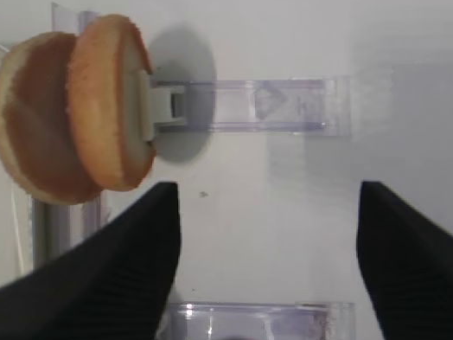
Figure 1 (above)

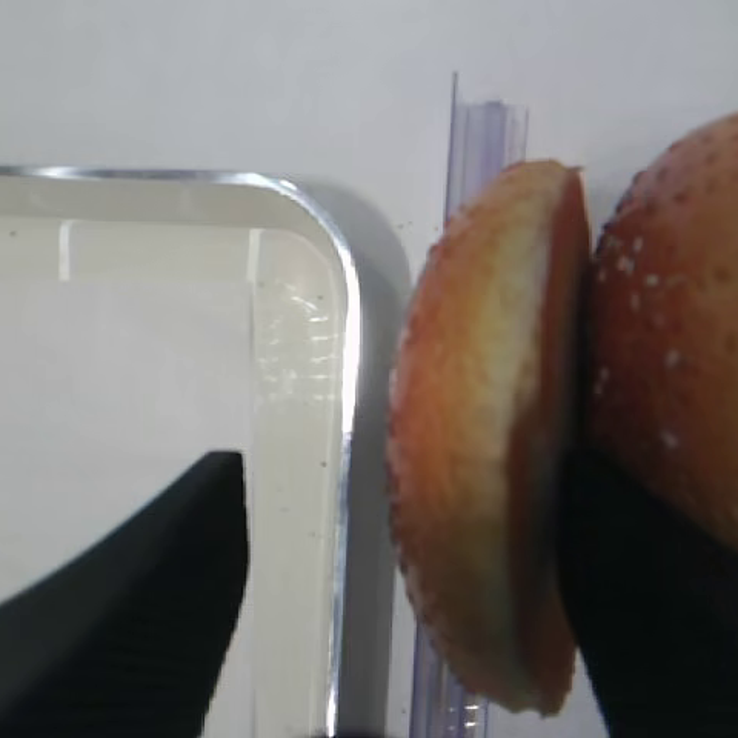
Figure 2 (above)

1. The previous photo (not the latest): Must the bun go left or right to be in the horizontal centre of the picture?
right
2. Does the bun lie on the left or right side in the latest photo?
right
